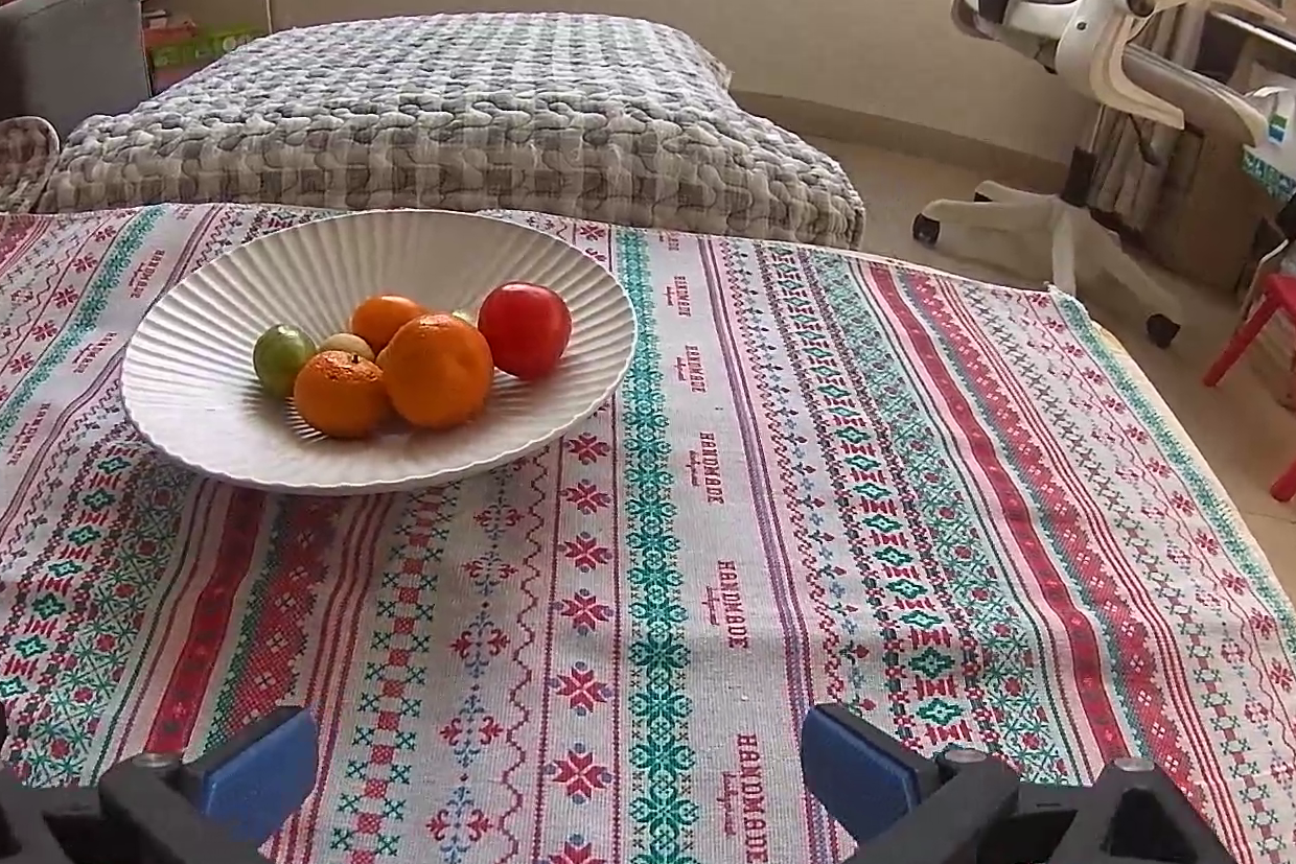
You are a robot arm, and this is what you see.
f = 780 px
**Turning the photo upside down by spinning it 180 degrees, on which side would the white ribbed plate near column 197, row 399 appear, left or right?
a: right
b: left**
a

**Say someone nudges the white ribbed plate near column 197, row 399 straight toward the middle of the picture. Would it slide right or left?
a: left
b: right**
b

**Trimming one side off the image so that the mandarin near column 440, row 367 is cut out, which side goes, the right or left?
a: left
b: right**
a

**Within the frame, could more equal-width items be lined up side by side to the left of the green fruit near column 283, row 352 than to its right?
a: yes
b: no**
b

